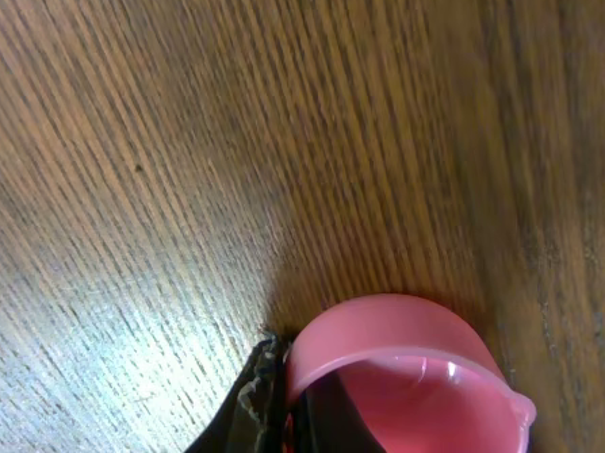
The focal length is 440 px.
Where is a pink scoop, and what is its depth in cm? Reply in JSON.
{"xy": [439, 404], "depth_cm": 10.2}
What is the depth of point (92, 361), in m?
0.103
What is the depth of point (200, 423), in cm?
11.1
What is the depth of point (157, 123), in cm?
8.1
